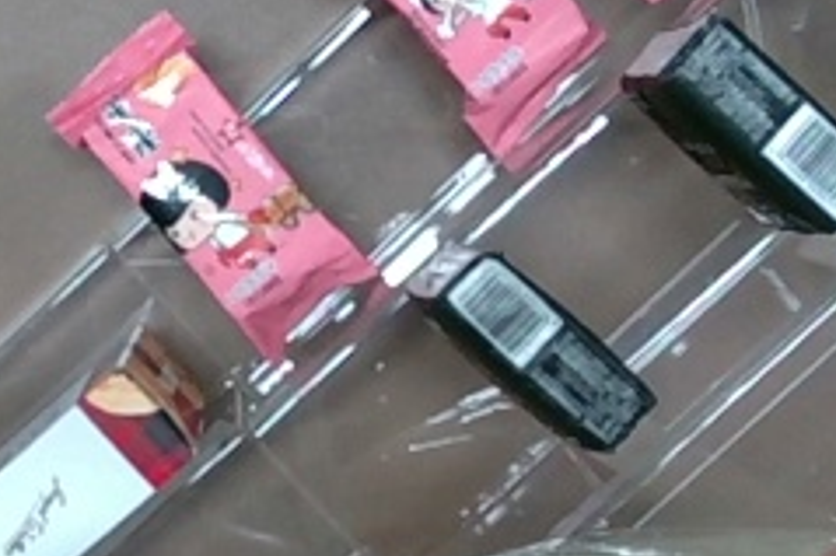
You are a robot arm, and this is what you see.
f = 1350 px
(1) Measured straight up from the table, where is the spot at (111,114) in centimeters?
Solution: 6.7
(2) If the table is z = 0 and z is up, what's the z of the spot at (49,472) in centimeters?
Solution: 11.1
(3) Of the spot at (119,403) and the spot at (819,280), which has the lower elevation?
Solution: spot at (819,280)
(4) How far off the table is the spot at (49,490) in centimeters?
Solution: 11.1
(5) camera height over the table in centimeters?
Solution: 54.7
